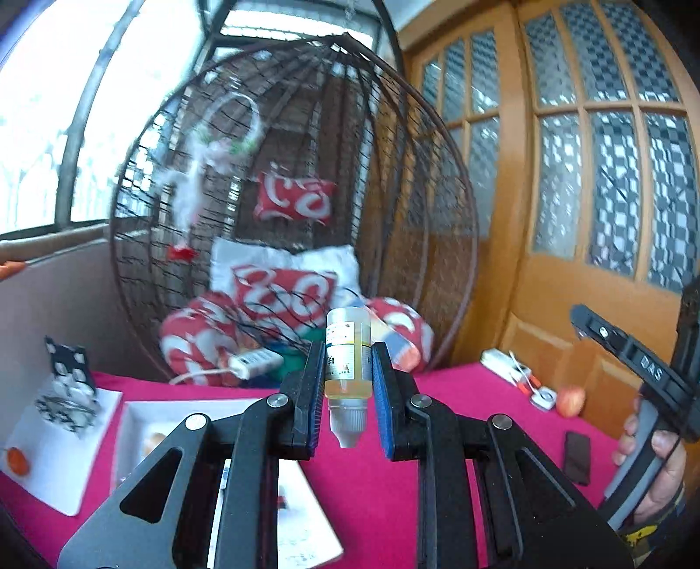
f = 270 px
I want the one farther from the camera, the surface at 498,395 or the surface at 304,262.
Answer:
the surface at 304,262
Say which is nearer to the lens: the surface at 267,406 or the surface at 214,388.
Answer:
the surface at 267,406
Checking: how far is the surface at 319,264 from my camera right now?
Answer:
42.1in
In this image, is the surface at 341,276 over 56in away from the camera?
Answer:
no
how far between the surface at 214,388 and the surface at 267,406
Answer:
19.6in
